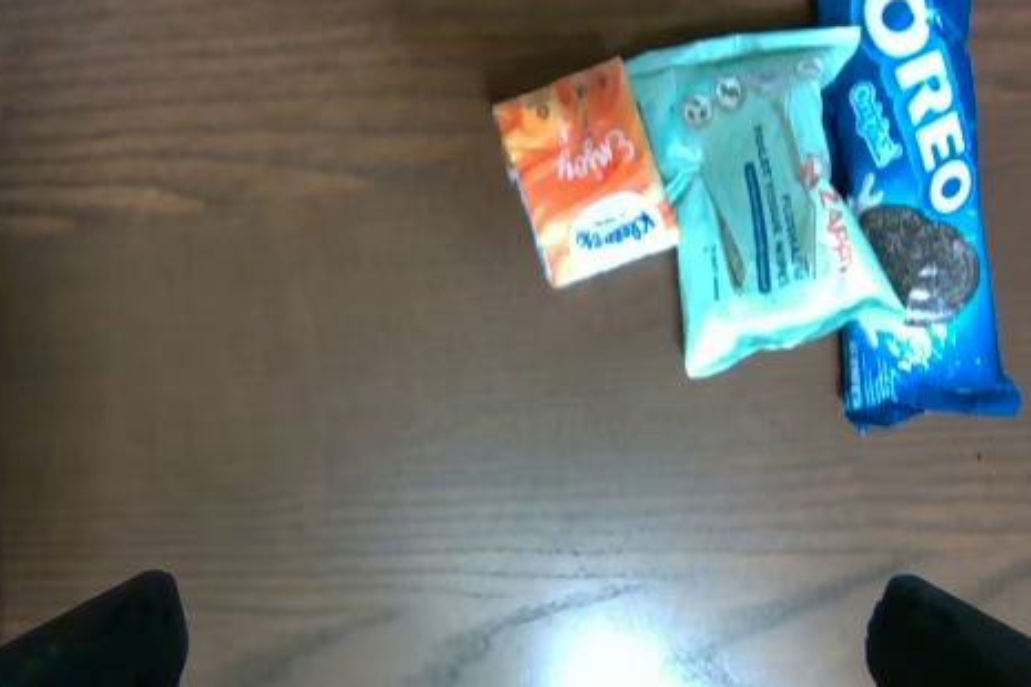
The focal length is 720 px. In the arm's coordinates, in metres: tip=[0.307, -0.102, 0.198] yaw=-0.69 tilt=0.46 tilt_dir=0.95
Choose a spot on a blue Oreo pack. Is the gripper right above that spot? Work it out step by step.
Blue Oreo pack: pixel (923, 366)
Going straight down, the gripper lands at: (538, 443)
Gap right in the image ≈ 0.142 m
Gap up in the image ≈ 0.033 m
Image right, in the arm's axes = (cos(yaw), sin(yaw)) = (cos(-0.69), sin(-0.69)) = (0.771, -0.637)
Image up, in the arm's axes = (-sin(yaw), cos(yaw)) = (0.637, 0.771)
Move = gap right × image right + gap up × image up = 0.142 × (0.771, -0.637) + 0.033 × (0.637, 0.771) = (0.131, -0.065) m
Target = tip + move = (0.307, -0.102) + (0.131, -0.065) = (0.438, -0.167) m
Distance to move = √(0.131² + (-0.065)²) = 0.146 m
Lined up (within 0.02 m)? 0.146 ≥ 0.02, so no
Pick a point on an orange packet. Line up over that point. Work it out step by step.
Orange packet: pixel (584, 169)
Going straight down, the gripper lands at: (538, 443)
Gap right in the image ≈ 0.016 m
Gap up in the image ≈ 0.106 m
Image right, in the arm's axes = (cos(yaw), sin(yaw)) = (cos(-0.69), sin(-0.69)) = (0.771, -0.637)
Image up, in the arm's axes = (-sin(yaw), cos(yaw)) = (0.637, 0.771)
Move = gap right × image right + gap up × image up = 0.016 × (0.771, -0.637) + 0.106 × (0.637, 0.771) = (0.080, 0.072) m
Target = tip + move = (0.307, -0.102) + (0.080, 0.072) = (0.387, -0.030) m
Distance to move = √(0.080² + 0.072²) = 0.108 m
Lined up already (within 0.02 m)? 0.108 ≥ 0.02, so no
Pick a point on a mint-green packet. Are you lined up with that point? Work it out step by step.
Mint-green packet: pixel (779, 269)
Going straight down, the gripper lands at: (538, 443)
Gap right in the image ≈ 0.086 m
Gap up in the image ≈ 0.068 m
Image right, in the arm's axes = (cos(yaw), sin(yaw)) = (cos(-0.69), sin(-0.69)) = (0.771, -0.637)
Image up, in the arm's axes = (-sin(yaw), cos(yaw)) = (0.637, 0.771)
Move = gap right × image right + gap up × image up = 0.086 × (0.771, -0.637) + 0.068 × (0.637, 0.771) = (0.110, -0.002) m
Target = tip + move = (0.307, -0.102) + (0.110, -0.002) = (0.417, -0.104) m
Distance to move = √(0.110² + (-0.002)²) = 0.110 m
Lined up (within 0.02 m)? 0.110 ≥ 0.02, so no
